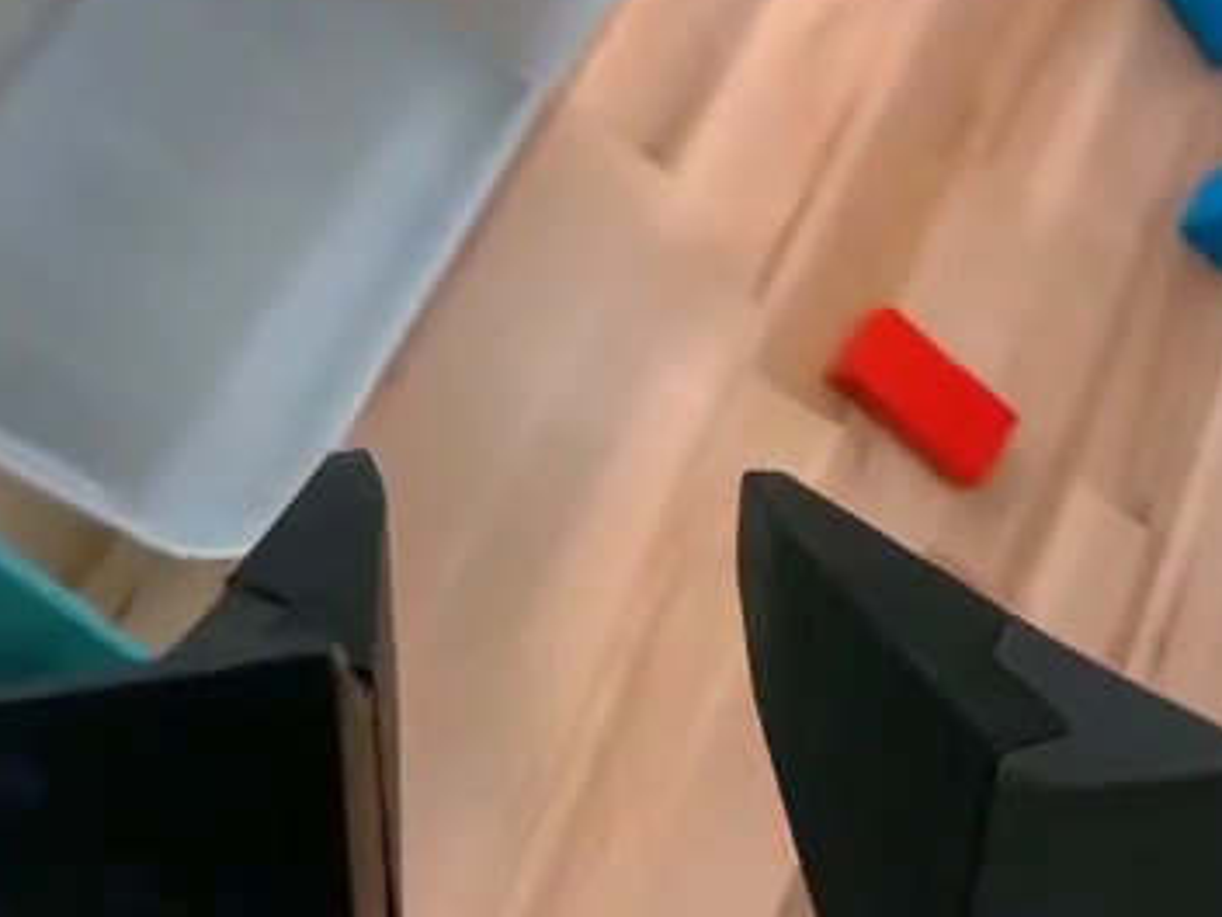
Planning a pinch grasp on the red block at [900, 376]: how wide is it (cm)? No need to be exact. A grasp on the red block at [900, 376] requires a jaw opening of about 3 centimetres.
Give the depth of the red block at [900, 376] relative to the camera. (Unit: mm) The range from the camera to the red block at [900, 376] is 366 millimetres.
